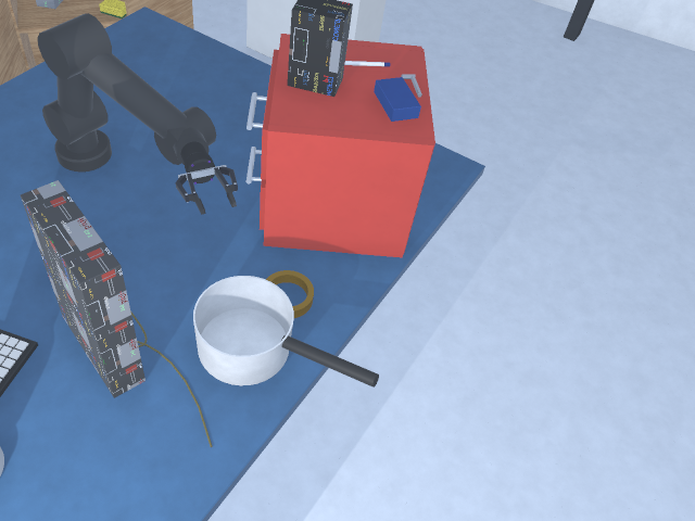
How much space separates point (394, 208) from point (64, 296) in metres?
0.608

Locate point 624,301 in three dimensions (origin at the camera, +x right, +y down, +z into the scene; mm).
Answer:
(921, 136, 2279)

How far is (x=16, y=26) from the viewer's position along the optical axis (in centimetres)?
232.3

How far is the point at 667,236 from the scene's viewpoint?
8.241 ft

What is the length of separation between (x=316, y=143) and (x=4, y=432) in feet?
2.280

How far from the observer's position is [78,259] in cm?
88.0

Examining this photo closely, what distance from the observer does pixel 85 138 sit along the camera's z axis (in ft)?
4.548

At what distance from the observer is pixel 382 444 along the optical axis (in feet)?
6.004

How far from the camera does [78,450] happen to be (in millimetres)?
1023

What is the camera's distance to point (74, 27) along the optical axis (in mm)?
1176

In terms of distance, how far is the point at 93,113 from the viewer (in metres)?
1.358

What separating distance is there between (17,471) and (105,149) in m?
0.720

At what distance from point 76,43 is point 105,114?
0.747 ft

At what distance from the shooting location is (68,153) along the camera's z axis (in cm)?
140.5

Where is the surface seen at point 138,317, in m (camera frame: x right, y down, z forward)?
(-0.384, 0.105, 1.197)

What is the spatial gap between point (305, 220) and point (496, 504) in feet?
3.204

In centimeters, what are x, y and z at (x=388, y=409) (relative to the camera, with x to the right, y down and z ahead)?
(11.5, 42.5, 190.1)
